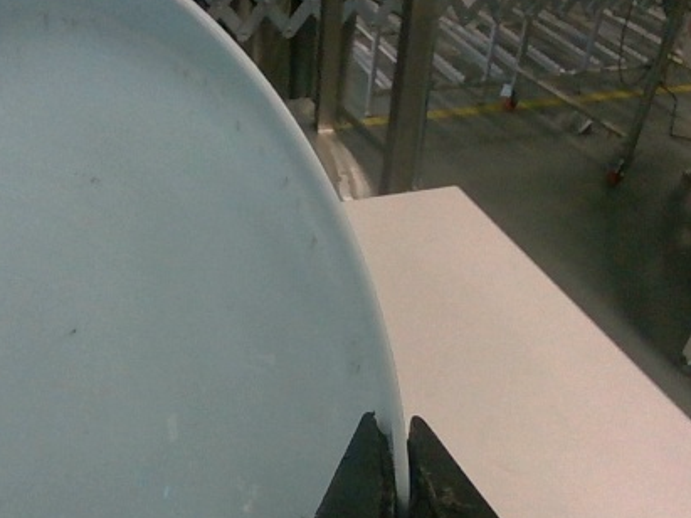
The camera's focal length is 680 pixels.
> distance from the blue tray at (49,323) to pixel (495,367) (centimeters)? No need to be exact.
51
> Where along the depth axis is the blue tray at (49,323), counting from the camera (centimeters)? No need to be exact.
13
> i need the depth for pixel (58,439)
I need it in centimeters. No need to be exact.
13
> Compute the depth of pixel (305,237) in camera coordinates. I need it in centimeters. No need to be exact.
10
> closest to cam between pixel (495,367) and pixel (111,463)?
pixel (111,463)
